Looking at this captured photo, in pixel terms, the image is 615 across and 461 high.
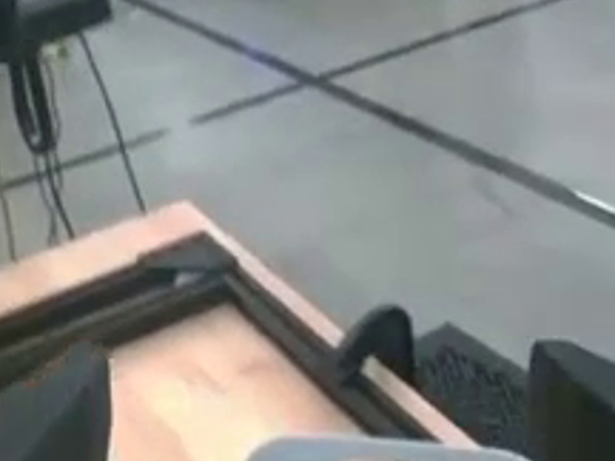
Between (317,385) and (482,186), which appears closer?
(317,385)

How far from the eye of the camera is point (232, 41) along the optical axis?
3986 millimetres

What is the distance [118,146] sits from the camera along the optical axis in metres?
3.151

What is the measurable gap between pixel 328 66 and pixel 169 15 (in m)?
1.275

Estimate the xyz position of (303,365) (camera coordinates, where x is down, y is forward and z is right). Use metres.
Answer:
(0.089, 0.613, -0.004)

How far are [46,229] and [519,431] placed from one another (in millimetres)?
1878

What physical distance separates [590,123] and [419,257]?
873 millimetres

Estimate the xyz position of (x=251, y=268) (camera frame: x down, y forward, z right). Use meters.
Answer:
(0.029, 0.707, -0.044)

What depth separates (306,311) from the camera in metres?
0.658

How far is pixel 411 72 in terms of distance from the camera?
3.446 m

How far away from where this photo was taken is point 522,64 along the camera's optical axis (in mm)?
3359

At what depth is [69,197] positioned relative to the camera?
283.3cm

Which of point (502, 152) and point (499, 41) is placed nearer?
point (502, 152)

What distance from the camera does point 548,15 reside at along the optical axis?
3.774m

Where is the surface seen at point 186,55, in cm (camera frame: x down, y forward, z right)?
(-75.1, 391.1, -52.5)

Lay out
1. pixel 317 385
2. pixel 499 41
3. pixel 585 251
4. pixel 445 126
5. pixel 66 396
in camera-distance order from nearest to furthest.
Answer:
1. pixel 66 396
2. pixel 317 385
3. pixel 585 251
4. pixel 445 126
5. pixel 499 41

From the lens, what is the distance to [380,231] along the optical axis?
2.473m

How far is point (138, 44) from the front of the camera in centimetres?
411.8

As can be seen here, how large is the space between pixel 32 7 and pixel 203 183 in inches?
72.03

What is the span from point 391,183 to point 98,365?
261.8 cm

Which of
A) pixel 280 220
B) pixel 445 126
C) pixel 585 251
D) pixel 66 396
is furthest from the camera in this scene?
pixel 445 126

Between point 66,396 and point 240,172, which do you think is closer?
point 66,396

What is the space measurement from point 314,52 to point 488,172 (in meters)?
1.282
